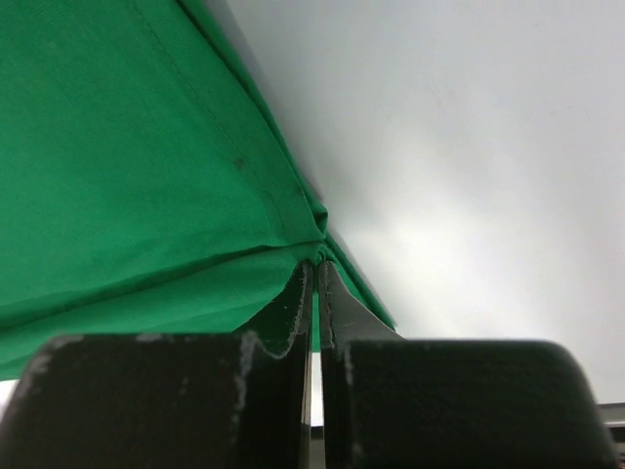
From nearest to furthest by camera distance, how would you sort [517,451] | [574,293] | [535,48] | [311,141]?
1. [517,451]
2. [535,48]
3. [311,141]
4. [574,293]

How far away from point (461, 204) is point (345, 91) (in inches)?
2.56

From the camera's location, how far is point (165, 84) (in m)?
0.12

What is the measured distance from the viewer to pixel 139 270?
17.4cm

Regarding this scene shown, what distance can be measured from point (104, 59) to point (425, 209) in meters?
0.12

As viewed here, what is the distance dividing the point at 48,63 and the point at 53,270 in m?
0.10

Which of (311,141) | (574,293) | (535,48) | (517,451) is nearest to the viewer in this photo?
(517,451)

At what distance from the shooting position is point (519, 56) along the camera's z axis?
0.12 m

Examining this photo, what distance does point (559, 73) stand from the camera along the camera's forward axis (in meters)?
0.12

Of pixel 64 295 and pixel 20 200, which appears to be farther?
pixel 64 295

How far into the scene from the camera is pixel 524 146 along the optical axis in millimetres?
136

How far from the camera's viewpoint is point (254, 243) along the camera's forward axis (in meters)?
0.16

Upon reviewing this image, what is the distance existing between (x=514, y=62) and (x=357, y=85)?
0.05 meters

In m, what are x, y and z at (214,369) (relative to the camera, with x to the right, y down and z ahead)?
(-0.009, 0.011, 0.033)

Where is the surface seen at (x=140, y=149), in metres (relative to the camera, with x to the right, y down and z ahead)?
(-0.060, -0.032, 0.132)

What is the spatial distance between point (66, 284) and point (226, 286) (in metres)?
0.08

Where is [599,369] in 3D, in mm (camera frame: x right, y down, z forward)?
(162, 72, 224)

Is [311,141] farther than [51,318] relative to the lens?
No

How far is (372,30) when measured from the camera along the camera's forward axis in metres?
0.12

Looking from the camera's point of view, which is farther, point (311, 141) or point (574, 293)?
point (574, 293)

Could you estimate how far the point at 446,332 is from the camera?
0.22 m

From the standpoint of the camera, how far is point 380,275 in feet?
0.62

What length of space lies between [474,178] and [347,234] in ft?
0.19
